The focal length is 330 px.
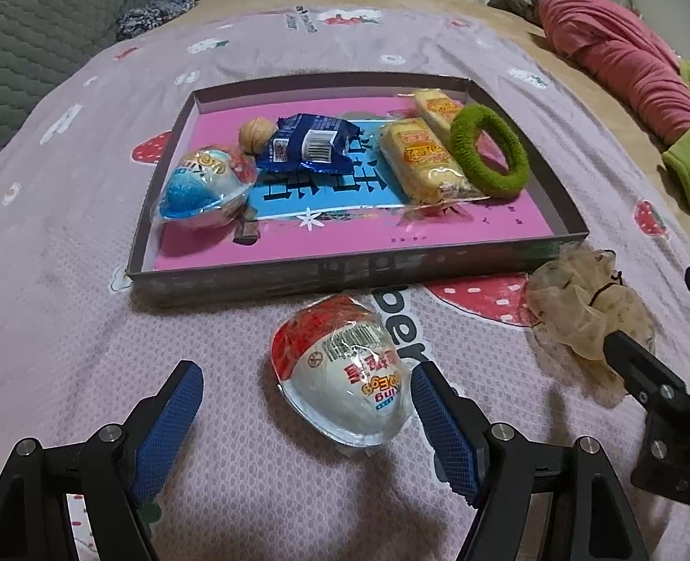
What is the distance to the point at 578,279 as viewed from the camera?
161 millimetres

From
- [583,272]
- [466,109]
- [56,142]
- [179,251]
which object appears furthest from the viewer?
[56,142]

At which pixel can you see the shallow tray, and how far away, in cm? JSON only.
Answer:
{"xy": [342, 272], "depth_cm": 17.7}

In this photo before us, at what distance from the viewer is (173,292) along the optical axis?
6.69 inches

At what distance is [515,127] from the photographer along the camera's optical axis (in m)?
0.251

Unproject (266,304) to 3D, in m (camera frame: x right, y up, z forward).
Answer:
(-0.045, -0.014, 0.185)

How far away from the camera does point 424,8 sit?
27.31 inches

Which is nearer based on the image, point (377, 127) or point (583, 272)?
point (583, 272)

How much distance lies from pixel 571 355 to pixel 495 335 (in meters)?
0.054

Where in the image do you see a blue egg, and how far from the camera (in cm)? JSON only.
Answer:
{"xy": [203, 180], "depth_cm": 17.1}

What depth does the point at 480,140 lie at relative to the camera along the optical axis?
27.0 cm

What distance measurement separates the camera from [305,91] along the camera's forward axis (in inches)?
11.55

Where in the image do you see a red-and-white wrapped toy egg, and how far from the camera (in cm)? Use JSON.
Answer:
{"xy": [342, 381], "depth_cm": 11.6}

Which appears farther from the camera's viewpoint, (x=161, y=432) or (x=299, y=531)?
(x=299, y=531)

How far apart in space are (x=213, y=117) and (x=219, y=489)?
31.6 cm

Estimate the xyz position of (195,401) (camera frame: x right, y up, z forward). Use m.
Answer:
(-0.053, -0.045, 0.104)

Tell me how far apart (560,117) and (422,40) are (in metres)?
0.251

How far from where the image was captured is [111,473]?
5.3 cm

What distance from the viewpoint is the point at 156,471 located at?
6.7 cm

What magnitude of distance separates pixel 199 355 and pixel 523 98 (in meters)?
0.463
